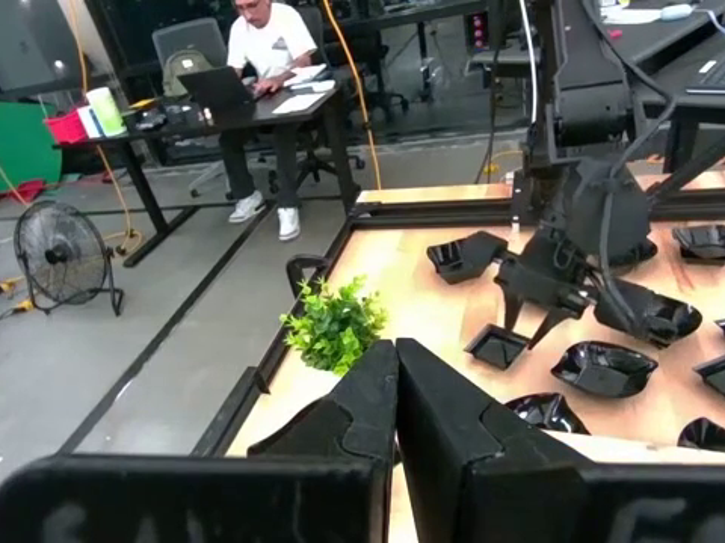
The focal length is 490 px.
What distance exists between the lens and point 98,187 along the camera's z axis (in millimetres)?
3797

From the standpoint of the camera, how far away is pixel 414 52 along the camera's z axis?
11.676 ft

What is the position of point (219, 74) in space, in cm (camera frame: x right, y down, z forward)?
(-62.4, -86.1, 211.7)

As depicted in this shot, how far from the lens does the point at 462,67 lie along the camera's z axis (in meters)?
3.570

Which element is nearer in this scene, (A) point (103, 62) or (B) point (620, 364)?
(B) point (620, 364)

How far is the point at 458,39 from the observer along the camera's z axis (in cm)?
353.4

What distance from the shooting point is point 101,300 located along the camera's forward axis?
237.2 centimetres

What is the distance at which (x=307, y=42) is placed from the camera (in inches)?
97.99

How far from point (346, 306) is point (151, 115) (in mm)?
2224

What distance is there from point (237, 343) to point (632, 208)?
1692 millimetres

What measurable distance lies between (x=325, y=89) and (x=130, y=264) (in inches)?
55.78

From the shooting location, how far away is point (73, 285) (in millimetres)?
2297

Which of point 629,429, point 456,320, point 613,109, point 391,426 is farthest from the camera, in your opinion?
point 456,320

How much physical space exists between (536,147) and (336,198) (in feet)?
7.145

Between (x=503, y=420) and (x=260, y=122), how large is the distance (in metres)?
2.035

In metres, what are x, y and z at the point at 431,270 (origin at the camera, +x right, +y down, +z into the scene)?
(0.114, -0.001, 0.825)

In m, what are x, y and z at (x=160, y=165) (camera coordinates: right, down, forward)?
(-1.649, -0.870, 3.944)

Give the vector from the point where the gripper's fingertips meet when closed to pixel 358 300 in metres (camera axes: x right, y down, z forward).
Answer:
(-0.012, 0.014, 0.464)

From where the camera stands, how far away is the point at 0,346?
2.186 metres

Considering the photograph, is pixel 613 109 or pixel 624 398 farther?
pixel 624 398

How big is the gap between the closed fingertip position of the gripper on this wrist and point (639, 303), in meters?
0.481

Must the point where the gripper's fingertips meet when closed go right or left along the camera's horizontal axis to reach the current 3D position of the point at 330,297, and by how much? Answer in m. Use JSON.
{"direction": "left", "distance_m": 0.045}

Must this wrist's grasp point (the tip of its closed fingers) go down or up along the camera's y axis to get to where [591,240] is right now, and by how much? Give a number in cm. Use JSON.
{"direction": "up", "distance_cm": 4.8}

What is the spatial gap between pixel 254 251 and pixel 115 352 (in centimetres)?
83.7

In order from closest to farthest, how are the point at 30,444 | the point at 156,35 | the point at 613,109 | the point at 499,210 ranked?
the point at 613,109, the point at 499,210, the point at 30,444, the point at 156,35

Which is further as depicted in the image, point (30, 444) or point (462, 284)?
point (30, 444)

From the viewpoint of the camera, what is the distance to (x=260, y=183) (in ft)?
10.363
